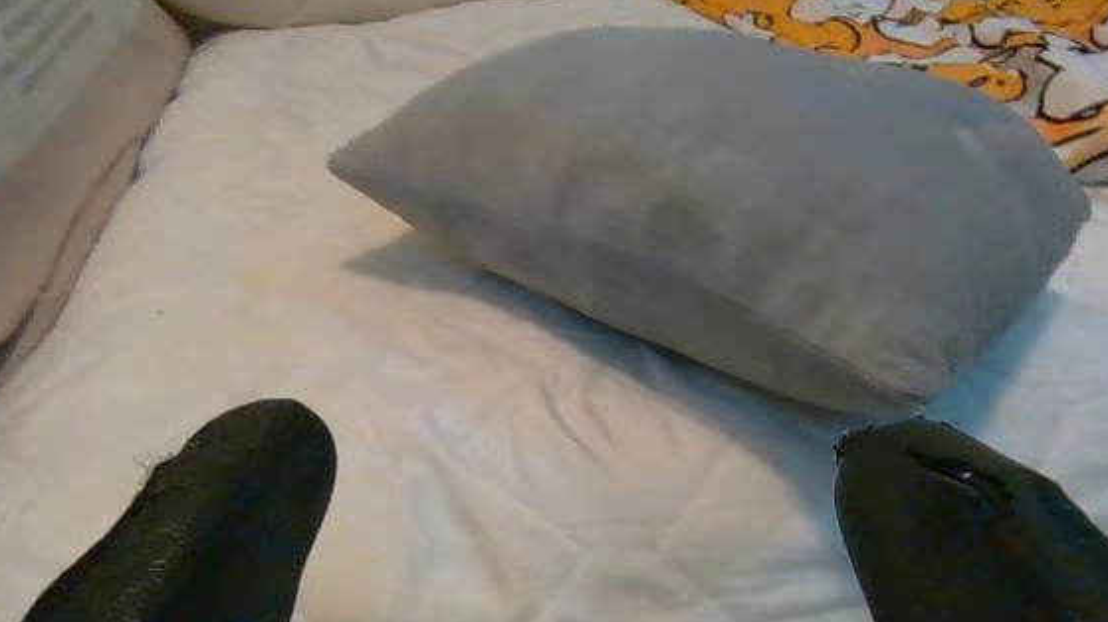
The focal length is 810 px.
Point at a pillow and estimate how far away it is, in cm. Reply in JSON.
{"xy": [819, 224], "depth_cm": 36.0}
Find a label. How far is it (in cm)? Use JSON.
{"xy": [8, 6], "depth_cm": 71.1}
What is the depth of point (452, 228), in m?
0.500
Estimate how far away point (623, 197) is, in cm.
40.8
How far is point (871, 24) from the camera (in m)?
0.936
